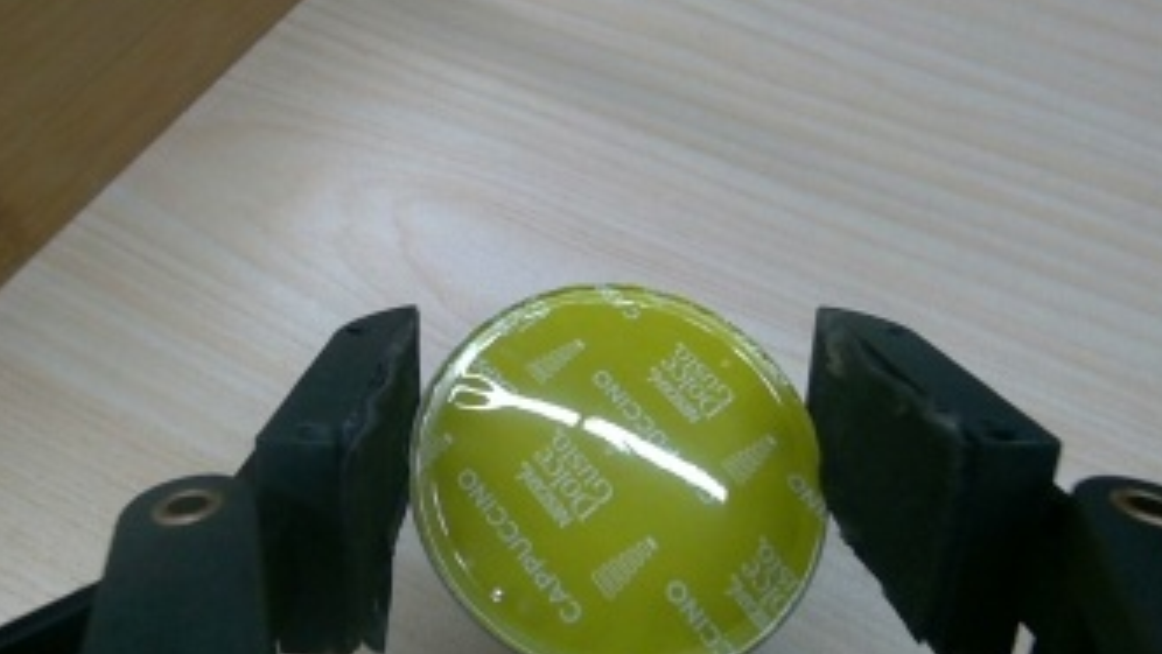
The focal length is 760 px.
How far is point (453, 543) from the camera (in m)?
0.081
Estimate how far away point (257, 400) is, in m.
0.152
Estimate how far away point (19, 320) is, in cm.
15.8
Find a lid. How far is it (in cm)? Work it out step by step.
Position in the image: (617, 501)
Edge pixels: (414, 486), (817, 486)
Size in pixels = 817 - 414 = 403 px
Real size ≈ 4.5 cm
Depth = focal length * real size / size in pixels = 760 * 4.5 / 403 = 8.5 cm
